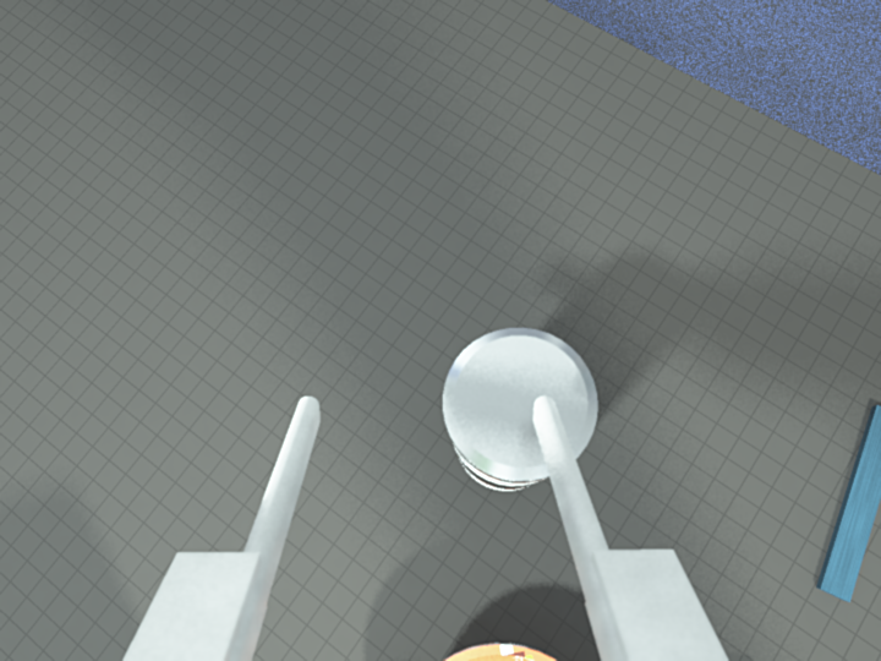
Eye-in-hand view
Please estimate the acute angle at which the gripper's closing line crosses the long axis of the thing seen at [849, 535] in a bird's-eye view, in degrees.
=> 64 degrees
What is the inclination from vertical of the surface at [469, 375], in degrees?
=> 90 degrees
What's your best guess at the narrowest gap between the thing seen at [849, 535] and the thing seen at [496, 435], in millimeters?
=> 141 millimeters
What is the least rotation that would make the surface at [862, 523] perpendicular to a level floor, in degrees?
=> 90 degrees
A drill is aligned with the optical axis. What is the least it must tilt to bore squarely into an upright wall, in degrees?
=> 74 degrees
